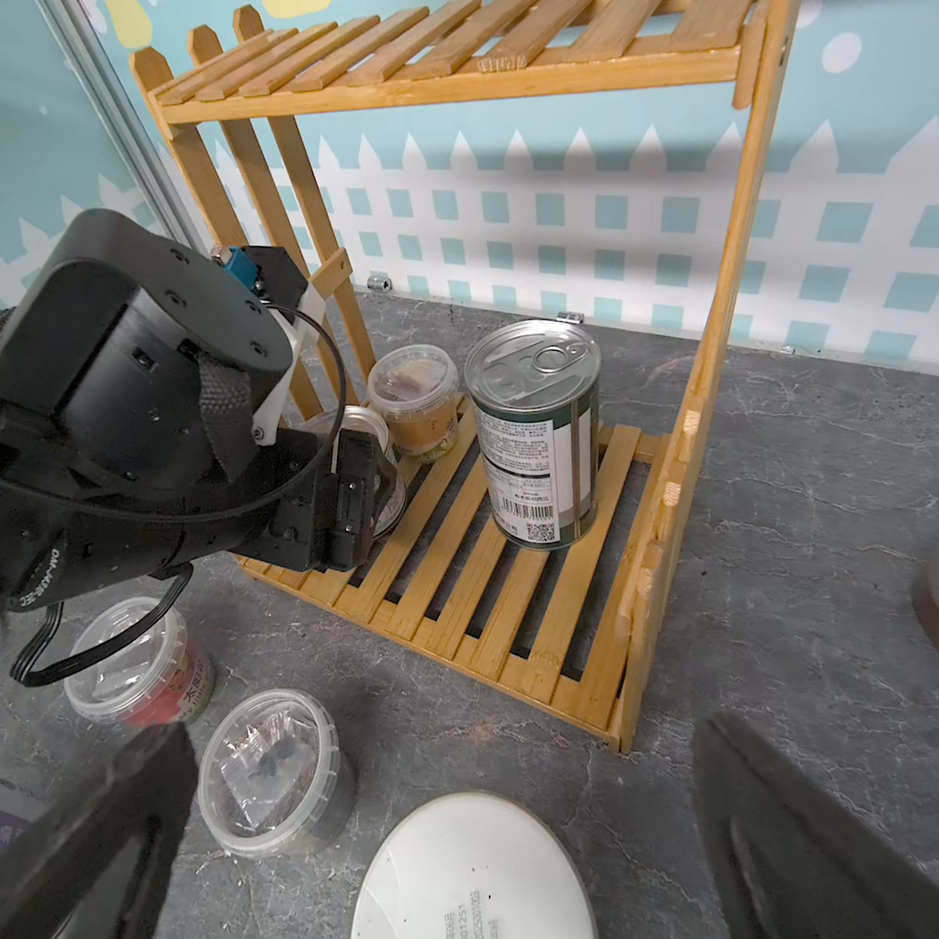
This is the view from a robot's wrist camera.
- How far is the paper-labelled metal tin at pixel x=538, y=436 from me, looking through this camera?
- The camera is 29.7 centimeters from the paper-labelled metal tin.
- Horizontal and vertical move so the jaws point at the white-lidded jar?
- The offset is 1.1 centimeters to the right and 12.2 centimeters down.
- So how far away from us is the white-lidded jar in this picture?
- Estimated at 19.2 centimeters.
